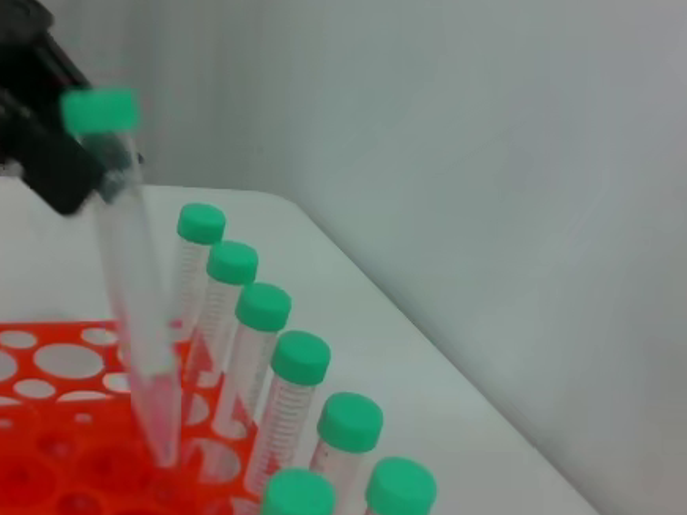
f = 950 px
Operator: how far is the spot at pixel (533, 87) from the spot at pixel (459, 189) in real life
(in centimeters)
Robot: 8.5 cm
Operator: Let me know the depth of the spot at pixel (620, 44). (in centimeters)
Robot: 49.3 cm
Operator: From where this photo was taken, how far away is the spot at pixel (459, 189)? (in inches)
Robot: 23.7 in
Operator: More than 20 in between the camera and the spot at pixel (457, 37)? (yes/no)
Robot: yes
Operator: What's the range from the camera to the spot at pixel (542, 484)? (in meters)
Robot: 0.499 m
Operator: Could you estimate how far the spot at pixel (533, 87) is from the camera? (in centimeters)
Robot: 54.6 cm
